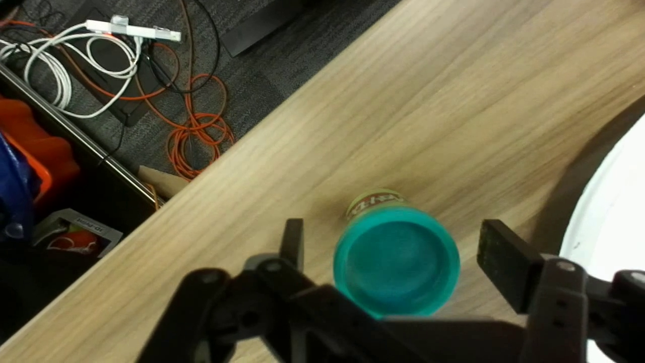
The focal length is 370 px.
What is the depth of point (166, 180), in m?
1.359
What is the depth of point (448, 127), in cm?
18.8
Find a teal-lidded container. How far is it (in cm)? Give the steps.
Position in the image: (397, 263)
Opposite edges: (347, 227), (448, 299)
Apparent size = √((448 - 347)² + (299 - 227)²) = 124 px
Real size ≈ 5.2 cm
Depth = focal length · real size / apparent size = 370 · 5.2 / 124 = 15.5 cm
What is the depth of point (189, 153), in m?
1.328
